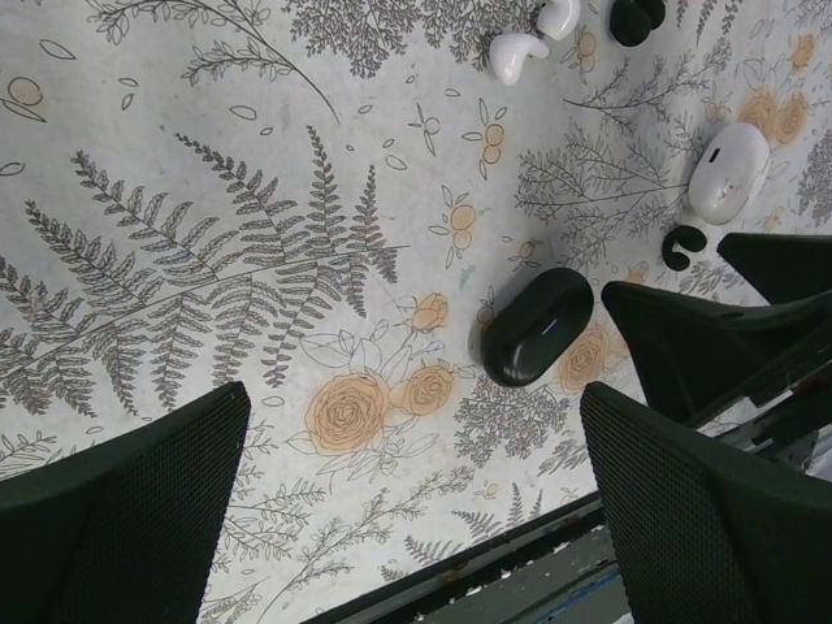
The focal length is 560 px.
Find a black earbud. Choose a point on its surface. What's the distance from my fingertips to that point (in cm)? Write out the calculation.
Where the fingertips would meet: pixel (416, 388), depth: about 14.9 cm
Black earbud: pixel (684, 234), depth: about 32.0 cm
Forward = object depth - fingertip depth = 32.0 - 14.9 = 17.1 cm
Right of the fingertips: about 15.1 cm
Down from the fingertips: about -6.7 cm
Distance = sqrt(forward^2 + right^2 + down^2) = sqrt(17.1^2 + 15.1^2 + (-6.7)^2) = 23.8 cm
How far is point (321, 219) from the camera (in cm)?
20.8
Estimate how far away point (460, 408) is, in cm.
28.2
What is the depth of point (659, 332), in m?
0.245
